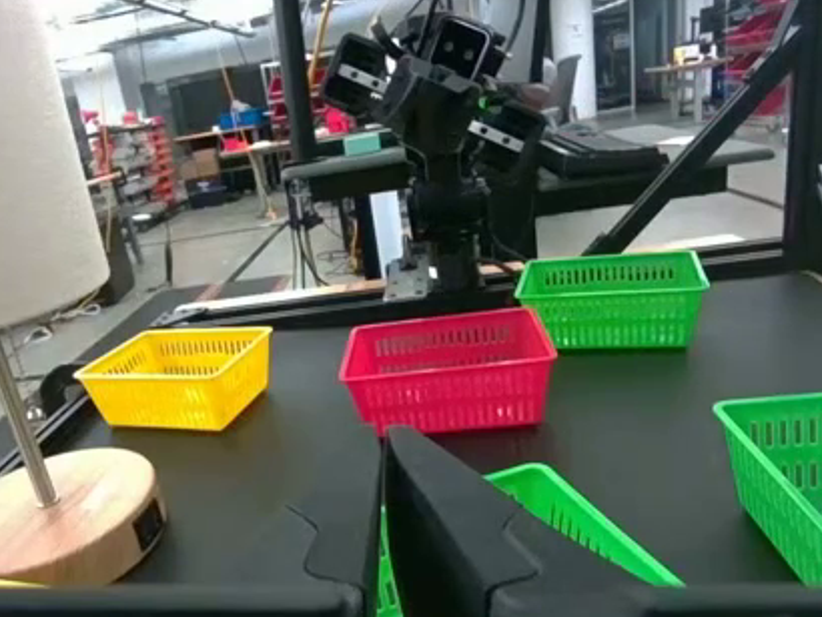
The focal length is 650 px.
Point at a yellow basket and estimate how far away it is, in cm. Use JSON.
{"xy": [181, 379], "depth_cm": 56.0}
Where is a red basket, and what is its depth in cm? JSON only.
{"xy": [440, 373], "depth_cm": 48.6}
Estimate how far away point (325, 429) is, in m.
0.554
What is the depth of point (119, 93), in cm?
425.3
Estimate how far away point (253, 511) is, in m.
0.458
